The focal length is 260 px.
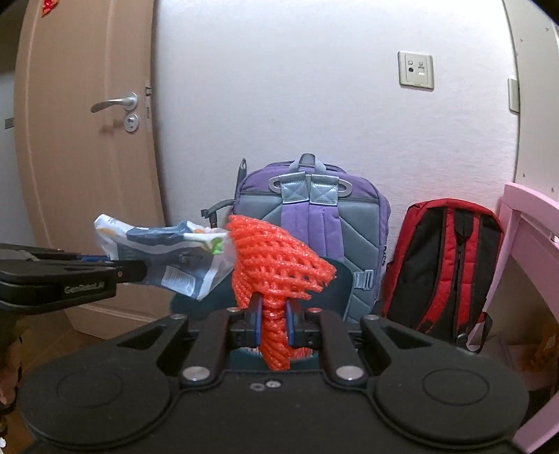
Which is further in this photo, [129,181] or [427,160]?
[129,181]

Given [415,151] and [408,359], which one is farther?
[415,151]

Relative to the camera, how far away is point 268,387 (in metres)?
0.053

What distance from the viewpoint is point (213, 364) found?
0.060m

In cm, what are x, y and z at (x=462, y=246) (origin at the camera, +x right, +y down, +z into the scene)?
(41.9, 1.9, 47.8)

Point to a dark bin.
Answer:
(335, 290)

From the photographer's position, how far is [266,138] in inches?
24.81

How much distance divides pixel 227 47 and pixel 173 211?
0.546 metres

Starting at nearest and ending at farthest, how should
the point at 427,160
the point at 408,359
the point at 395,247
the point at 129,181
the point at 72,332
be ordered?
the point at 408,359 < the point at 427,160 < the point at 395,247 < the point at 129,181 < the point at 72,332

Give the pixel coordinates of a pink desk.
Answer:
[531, 224]

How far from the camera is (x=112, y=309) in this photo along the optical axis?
94.3 cm

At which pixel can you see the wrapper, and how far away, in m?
(168, 255), 0.194 m

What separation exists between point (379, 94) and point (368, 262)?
379mm

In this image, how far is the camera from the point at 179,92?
0.644 meters

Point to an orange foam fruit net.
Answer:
(276, 265)

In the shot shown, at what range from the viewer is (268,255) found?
0.143m

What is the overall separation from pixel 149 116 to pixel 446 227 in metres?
0.816

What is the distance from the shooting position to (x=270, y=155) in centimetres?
64.6

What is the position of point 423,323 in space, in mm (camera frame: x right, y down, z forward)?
(348, 202, 518)

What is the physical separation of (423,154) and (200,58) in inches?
25.26

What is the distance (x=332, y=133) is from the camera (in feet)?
1.881
